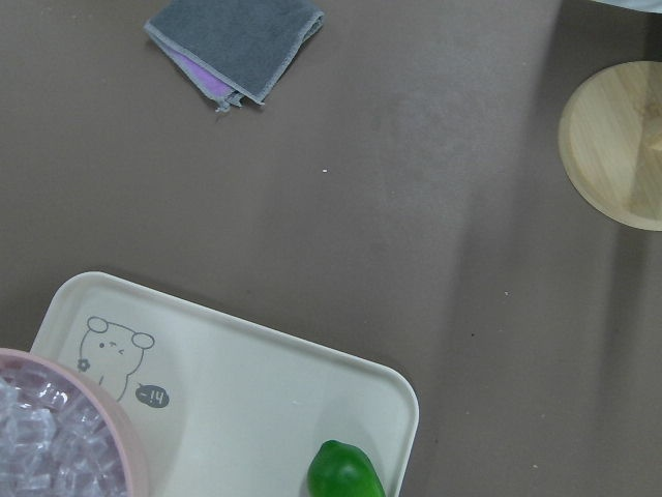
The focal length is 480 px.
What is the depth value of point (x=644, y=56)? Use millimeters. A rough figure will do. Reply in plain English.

The depth is 427 millimeters.

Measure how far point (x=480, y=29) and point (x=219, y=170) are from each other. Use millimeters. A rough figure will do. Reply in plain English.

My estimate is 270 millimeters.

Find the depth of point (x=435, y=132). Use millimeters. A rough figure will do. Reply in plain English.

It's about 420 millimeters away.

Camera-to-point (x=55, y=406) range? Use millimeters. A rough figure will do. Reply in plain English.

I'd estimate 320 millimeters.

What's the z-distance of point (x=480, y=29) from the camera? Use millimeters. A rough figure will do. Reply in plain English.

The depth is 439 millimeters.

